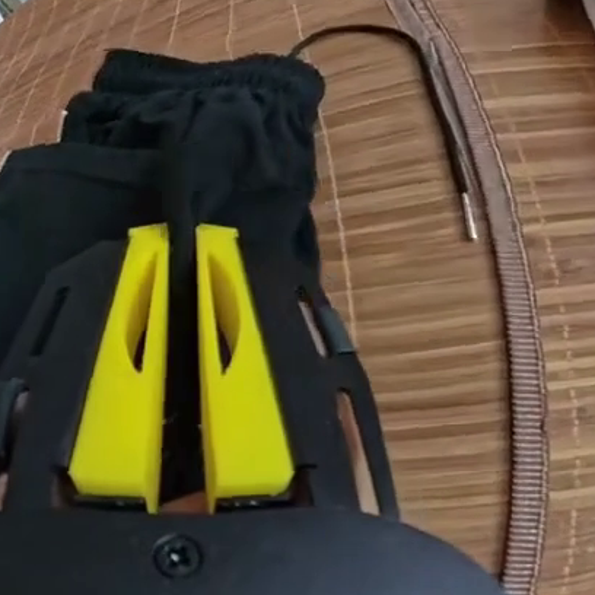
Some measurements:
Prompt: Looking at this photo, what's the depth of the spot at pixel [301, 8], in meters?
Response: approx. 0.310 m

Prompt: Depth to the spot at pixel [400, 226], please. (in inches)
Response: approx. 8.2 in

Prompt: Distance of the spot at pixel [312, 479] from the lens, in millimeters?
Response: approx. 67 mm

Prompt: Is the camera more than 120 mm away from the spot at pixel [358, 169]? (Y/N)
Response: Y

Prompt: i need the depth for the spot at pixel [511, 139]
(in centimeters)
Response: approx. 20.6 cm

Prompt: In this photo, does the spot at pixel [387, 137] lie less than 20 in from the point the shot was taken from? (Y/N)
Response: Y

